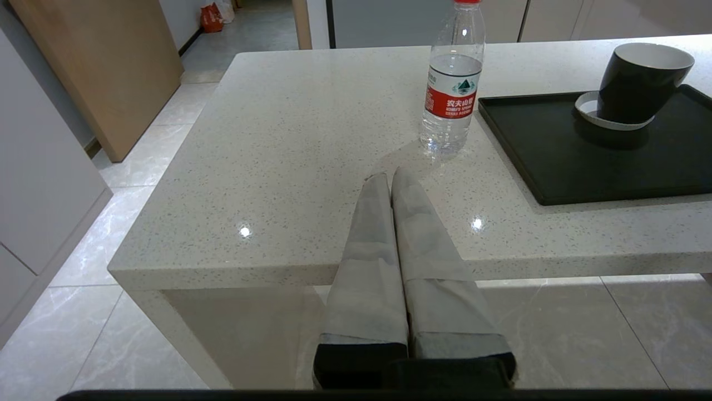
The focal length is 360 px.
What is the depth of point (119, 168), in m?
2.16
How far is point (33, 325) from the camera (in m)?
1.37
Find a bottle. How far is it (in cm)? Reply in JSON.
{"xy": [451, 84], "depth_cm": 42.2}
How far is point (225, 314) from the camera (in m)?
0.52
